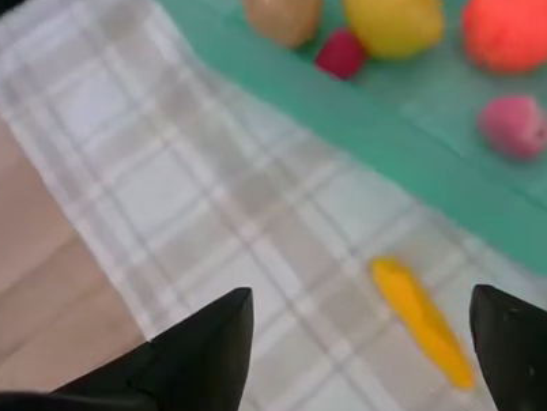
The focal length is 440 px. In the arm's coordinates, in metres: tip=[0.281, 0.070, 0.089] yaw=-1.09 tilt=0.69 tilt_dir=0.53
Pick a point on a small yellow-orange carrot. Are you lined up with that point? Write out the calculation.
Small yellow-orange carrot: at (419, 321)
Where the gripper would land if lowered vertically: (343, 344)
Offset right in the picture ≈ 0.032 m
Offset up in the picture ≈ 0.009 m
Picture right, in the arm's axes = (cos(yaw), sin(yaw)) = (cos(-1.09), sin(-1.09)) = (0.462, -0.887)
Picture up, in the arm's axes = (-sin(yaw), cos(yaw)) = (0.887, 0.462)
Move = offset right × picture right + offset up × picture up = 0.032 × (0.462, -0.887) + 0.009 × (0.887, 0.462) = (0.023, -0.024) m
Target = tip + move = (0.281, 0.070) + (0.023, -0.024) = (0.304, 0.046) m
Length of the move = √(0.023² + (-0.024)²) = 0.033 m
Lined up (within 0.02 m)? 0.033 ≥ 0.02, so no
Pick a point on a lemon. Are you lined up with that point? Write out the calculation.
Lemon: at (392, 15)
Where the gripper would land if lowered vertically: (343, 344)
Offset right in the picture ≈ 0.025 m
Offset up in the picture ≈ 0.147 m
Picture right, in the arm's axes = (cos(yaw), sin(yaw)) = (cos(-1.09), sin(-1.09)) = (0.462, -0.887)
Picture up, in the arm's axes = (-sin(yaw), cos(yaw)) = (0.887, 0.462)
Move = offset right × picture right + offset up × picture up = 0.025 × (0.462, -0.887) + 0.147 × (0.887, 0.462) = (0.142, 0.046) m
Target = tip + move = (0.281, 0.070) + (0.142, 0.046) = (0.423, 0.116) m
Length of the move = √(0.142² + 0.046²) = 0.149 m
Lined up (within 0.02 m)? 0.149 ≥ 0.02, so no
